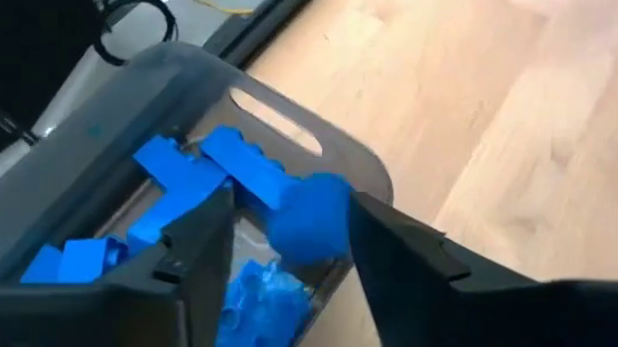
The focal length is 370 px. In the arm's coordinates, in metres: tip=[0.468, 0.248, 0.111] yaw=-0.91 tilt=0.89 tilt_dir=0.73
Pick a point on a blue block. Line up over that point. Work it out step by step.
Blue block: at (91, 255)
Where the gripper would land: (296, 261)
Error right in the picture ≈ -0.088 m
Error up in the picture ≈ 0.001 m
Picture right, in the arm's axes = (cos(yaw), sin(yaw)) = (cos(-0.91), sin(-0.91)) = (0.614, -0.790)
Picture up, in the arm's axes = (-sin(yaw), cos(yaw)) = (0.790, 0.614)
Move = error right × picture right + error up × picture up = -0.088 × (0.614, -0.790) + 0.001 × (0.790, 0.614) = (-0.053, 0.070) m
Target = tip + move = (0.468, 0.248) + (-0.053, 0.070) = (0.415, 0.318) m
Length of the move = √((-0.053)² + 0.070²) = 0.088 m
Already lined up (within 0.02 m)? 0.088 ≥ 0.02, so no
